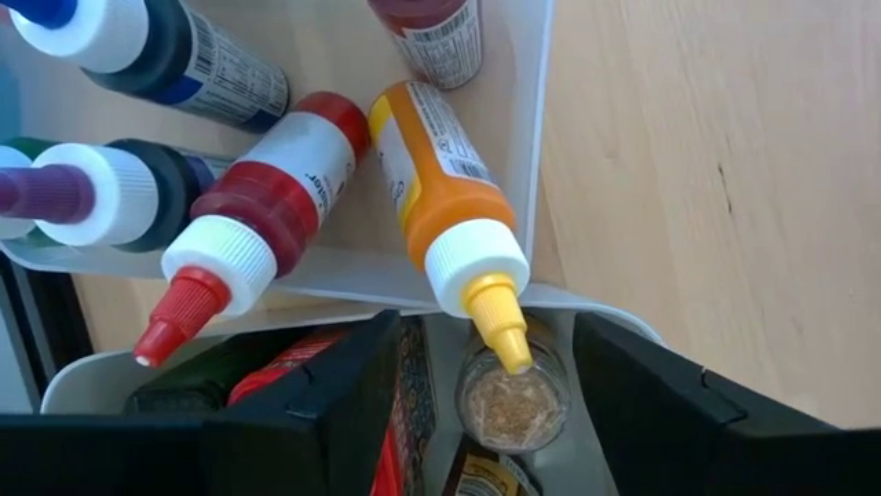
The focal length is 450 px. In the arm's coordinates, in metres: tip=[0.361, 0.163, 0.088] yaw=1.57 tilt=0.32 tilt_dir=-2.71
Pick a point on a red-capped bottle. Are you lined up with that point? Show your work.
Red-capped bottle: at (262, 211)
Spot straight below the gripper: (485, 330)
Gap right in the image ~ -0.065 m
Gap up in the image ~ 0.030 m
Image right, in the arm's axes = (cos(yaw), sin(yaw)) = (cos(1.57), sin(1.57)) = (0.001, 1.000)
Image up, in the arm's axes = (-sin(yaw), cos(yaw)) = (-1.000, 0.001)
Move = gap right * image right + gap up * image up = -0.065 * (0.001, 1.000) + 0.030 * (-1.000, 0.001) = (-0.030, -0.065) m
Goal = tip + move = (0.361, 0.163) + (-0.030, -0.065) = (0.331, 0.098) m
Distance to move = sqrt((-0.030)**2 + (-0.065)**2) = 0.072 m
Lined up (within 0.02 m)? 0.072 >= 0.02, so no
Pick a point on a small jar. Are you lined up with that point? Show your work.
Small jar: at (512, 407)
Spot straight below the gripper: (485, 330)
Gap right in the image ~ 0.007 m
Gap up in the image ~ -0.033 m
Image right, in the arm's axes = (cos(yaw), sin(yaw)) = (cos(1.57), sin(1.57)) = (0.001, 1.000)
Image up, in the arm's axes = (-sin(yaw), cos(yaw)) = (-1.000, 0.001)
Move = gap right * image right + gap up * image up = 0.007 * (0.001, 1.000) + (-0.033) * (-1.000, 0.001) = (0.033, 0.007) m
Goal = tip + move = (0.361, 0.163) + (0.033, 0.007) = (0.394, 0.170) m
Distance to move = sqrt(0.033**2 + 0.007**2) = 0.034 m
Lined up (within 0.02 m)? 0.034 >= 0.02, so no
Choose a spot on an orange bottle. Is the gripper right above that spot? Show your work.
Orange bottle: at (457, 221)
Spot straight below the gripper: (485, 330)
Gap right in the image ~ -0.008 m
Gap up in the image ~ 0.027 m
Image right, in the arm's axes = (cos(yaw), sin(yaw)) = (cos(1.57), sin(1.57)) = (0.001, 1.000)
Image up, in the arm's axes = (-sin(yaw), cos(yaw)) = (-1.000, 0.001)
Move = gap right * image right + gap up * image up = -0.008 * (0.001, 1.000) + 0.027 * (-1.000, 0.001) = (-0.027, -0.008) m
Goal = tip + move = (0.361, 0.163) + (-0.027, -0.008) = (0.334, 0.155) m
Distance to move = sqrt((-0.027)**2 + (-0.008)**2) = 0.028 m
Lined up (within 0.02 m)? 0.028 >= 0.02, so no
